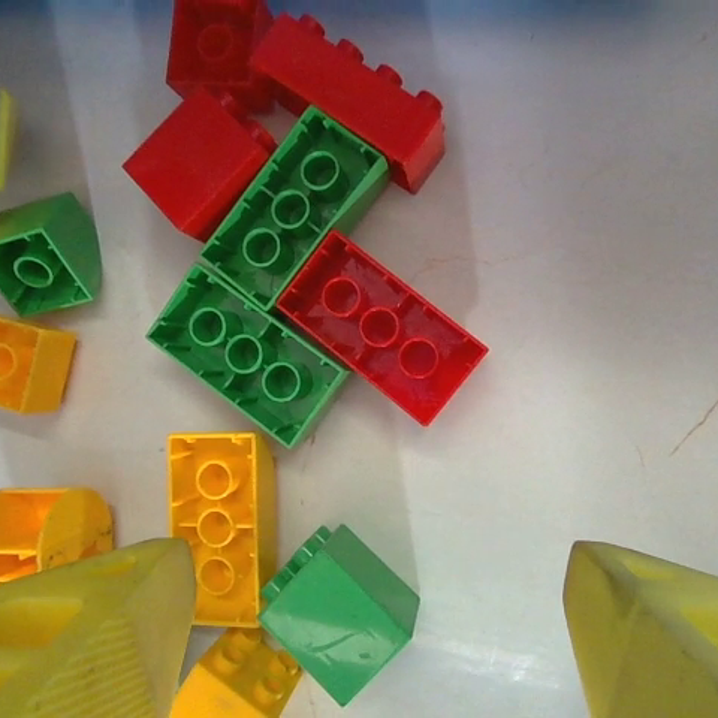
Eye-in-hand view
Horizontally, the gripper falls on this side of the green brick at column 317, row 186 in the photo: right
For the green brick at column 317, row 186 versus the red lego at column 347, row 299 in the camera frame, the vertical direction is up.
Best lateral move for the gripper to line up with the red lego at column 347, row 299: left.
